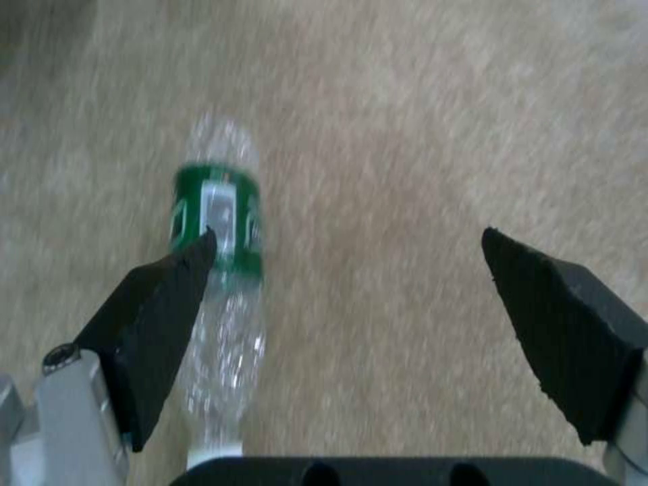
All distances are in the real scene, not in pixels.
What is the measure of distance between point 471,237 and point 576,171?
0.468 ft

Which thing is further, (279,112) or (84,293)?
(279,112)

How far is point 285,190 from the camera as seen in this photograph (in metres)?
0.318

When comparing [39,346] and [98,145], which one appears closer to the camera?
[39,346]

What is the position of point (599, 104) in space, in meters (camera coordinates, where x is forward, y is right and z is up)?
(0.379, 0.320, 0.120)

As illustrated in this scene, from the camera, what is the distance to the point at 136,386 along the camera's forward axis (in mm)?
76

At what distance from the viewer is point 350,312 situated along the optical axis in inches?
11.19

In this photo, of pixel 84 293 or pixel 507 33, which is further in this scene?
pixel 507 33

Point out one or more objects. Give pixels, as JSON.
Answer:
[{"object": "bottle", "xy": [220, 270]}]

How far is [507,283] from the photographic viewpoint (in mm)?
115

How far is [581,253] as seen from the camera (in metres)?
0.316

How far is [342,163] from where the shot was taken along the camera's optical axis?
1.089ft

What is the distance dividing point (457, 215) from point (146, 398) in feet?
0.989

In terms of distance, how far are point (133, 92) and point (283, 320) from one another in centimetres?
24.7

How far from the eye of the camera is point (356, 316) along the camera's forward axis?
0.283 metres

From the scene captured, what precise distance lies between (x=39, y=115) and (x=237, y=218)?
26.0cm

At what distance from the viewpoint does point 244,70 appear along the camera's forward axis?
14.33 inches

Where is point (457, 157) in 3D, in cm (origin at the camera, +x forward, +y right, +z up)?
(34.4, 14.0, 6.7)
